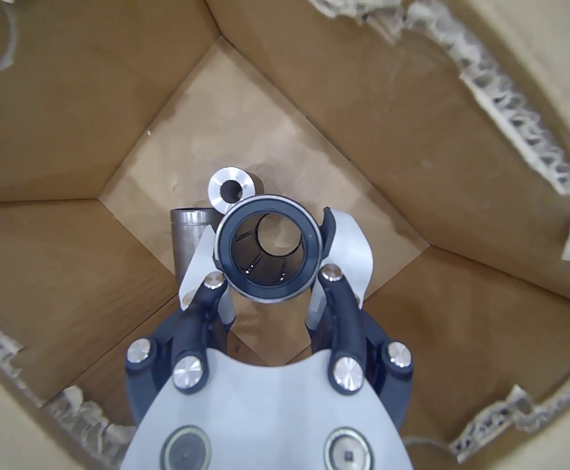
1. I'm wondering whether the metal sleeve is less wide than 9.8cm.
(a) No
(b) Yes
(b)
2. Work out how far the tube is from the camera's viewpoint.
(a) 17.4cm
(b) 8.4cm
(a)
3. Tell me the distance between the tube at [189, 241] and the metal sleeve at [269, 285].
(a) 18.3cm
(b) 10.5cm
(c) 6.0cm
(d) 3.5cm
(b)
